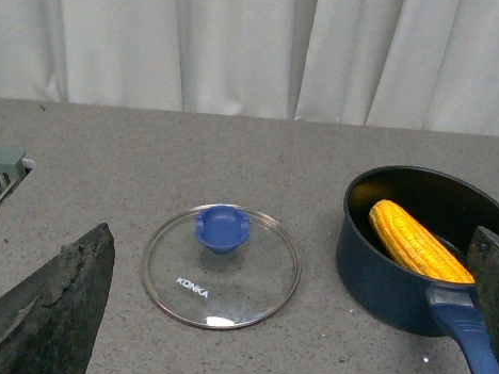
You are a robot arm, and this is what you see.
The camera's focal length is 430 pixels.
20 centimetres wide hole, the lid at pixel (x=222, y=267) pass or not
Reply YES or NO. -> YES.
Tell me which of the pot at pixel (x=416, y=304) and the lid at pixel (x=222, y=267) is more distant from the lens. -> The lid.
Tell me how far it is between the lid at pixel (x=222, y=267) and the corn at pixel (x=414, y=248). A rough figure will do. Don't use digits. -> Twenty centimetres.
